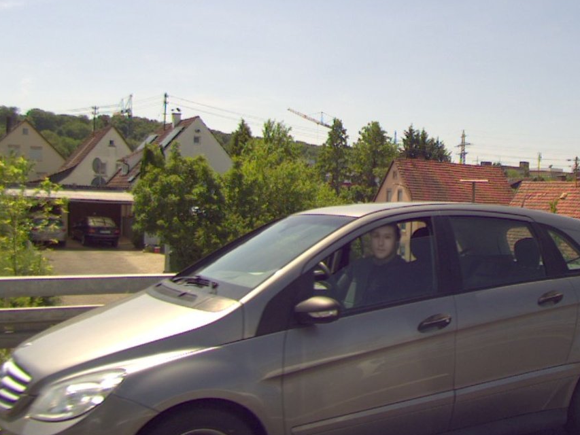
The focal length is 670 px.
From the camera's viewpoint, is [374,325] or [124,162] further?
[124,162]

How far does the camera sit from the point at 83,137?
66.7m

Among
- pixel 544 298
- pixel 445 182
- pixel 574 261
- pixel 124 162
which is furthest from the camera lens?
pixel 445 182

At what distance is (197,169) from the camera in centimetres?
2377

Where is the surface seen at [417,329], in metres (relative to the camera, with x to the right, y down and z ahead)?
(0.72, 0.60, 3.68)

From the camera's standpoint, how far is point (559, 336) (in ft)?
13.4

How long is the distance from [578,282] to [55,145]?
8272 centimetres

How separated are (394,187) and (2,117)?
4629 centimetres

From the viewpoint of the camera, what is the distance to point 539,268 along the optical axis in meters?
4.54

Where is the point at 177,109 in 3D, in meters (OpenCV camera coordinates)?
(-8.15, -7.73, 51.82)

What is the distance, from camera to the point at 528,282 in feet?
14.5

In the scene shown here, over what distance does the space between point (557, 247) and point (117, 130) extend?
200 ft

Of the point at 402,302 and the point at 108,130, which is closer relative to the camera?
the point at 402,302

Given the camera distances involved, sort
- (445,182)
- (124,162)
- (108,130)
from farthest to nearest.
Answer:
(445,182)
(108,130)
(124,162)

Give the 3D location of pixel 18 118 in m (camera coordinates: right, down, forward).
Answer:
(-29.85, -10.60, 79.97)

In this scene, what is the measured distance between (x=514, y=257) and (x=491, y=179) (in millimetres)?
71122

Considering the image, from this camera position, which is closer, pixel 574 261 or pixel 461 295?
pixel 461 295

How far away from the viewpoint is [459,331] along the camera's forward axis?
12.5 feet

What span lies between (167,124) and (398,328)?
49.2 meters

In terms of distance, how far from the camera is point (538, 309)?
3.99 m

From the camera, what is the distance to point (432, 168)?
6947cm

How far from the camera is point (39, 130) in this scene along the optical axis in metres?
80.5

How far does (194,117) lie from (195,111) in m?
0.44
